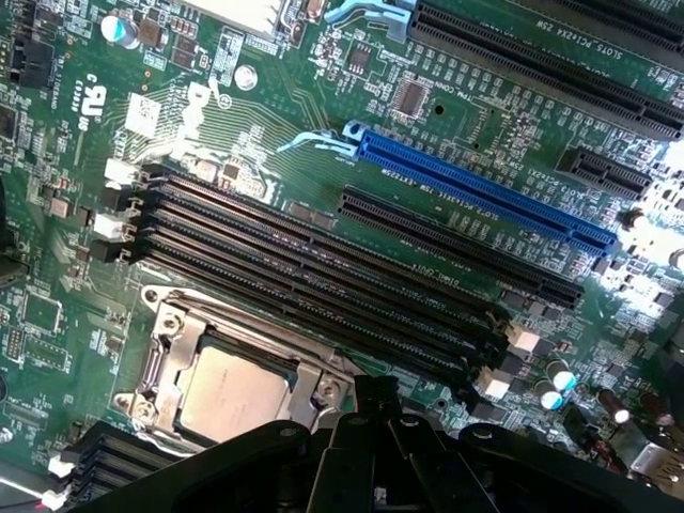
What distance is there between the point at [488, 79] and the point at [124, 156]?
A: 25.1 cm
B: 13.2 cm
B: 13.2 cm
What distance is there between the point at [588, 351] and the point at [663, 328]?
A: 9.9 cm
B: 2.7 cm
C: 5.1 cm
D: 19.0 cm
B: 2.7 cm
What distance is there between the point at [197, 181] and the point at [425, 160]?
A: 16.1 cm
B: 31.3 cm
C: 8.3 cm
D: 60.9 cm
C: 8.3 cm
Tell me if the point at [588, 351] is beyond 7 cm from the camera.
A: No
B: Yes
B: Yes
Let me know the depth of the point at [470, 276].
A: 15.3 cm
B: 32.9 cm
C: 22.5 cm
A: 15.3 cm
Estimate how far from the lens the point at [663, 328] is.
A: 15.2 cm
B: 10.1 cm
A: 15.2 cm
Camera distance of the point at [197, 181]?
A: 10.3 cm
B: 15.4 cm
B: 15.4 cm
Camera-to-point at [488, 79] range?
A: 28.9 cm
B: 13.5 cm
C: 6.4 cm
D: 61.6 cm
B: 13.5 cm
